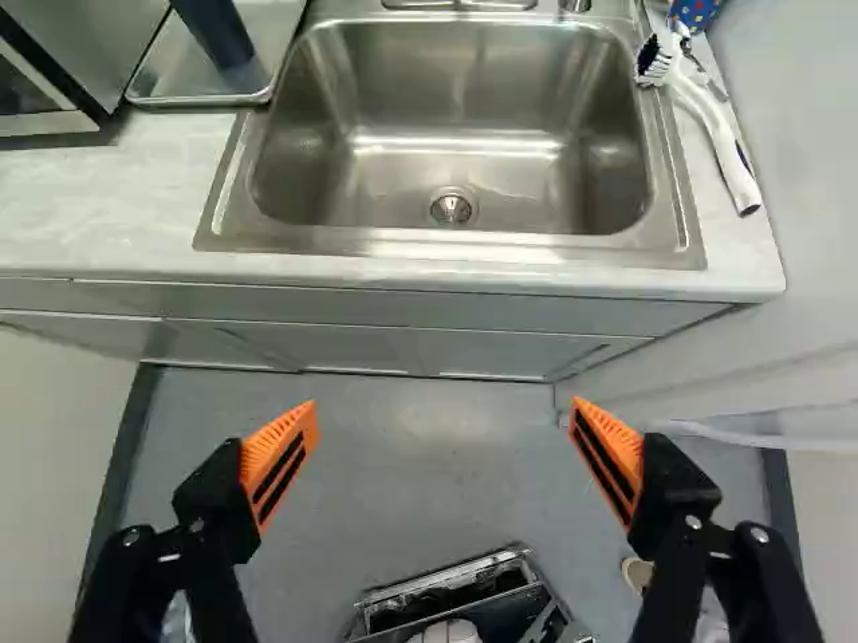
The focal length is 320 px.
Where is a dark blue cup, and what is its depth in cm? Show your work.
Position in the image: (216, 30)
Endpoints: (205, 52), (244, 25)
Size in the image = √((244 - 205)² + (52 - 25)²) = 47 px
Actual size ≈ 6.8 cm
Depth = focal length × actual size / size in the image = 320 × 6.8 / 47 = 46.3 cm
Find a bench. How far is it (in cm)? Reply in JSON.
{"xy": [81, 201], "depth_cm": 41.9}
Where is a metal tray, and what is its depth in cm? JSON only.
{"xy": [161, 81], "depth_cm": 45.8}
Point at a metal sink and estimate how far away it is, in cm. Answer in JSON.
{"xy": [441, 247], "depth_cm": 38.5}
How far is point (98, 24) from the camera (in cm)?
39.3
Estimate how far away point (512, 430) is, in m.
1.124
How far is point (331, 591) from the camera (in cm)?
99.2
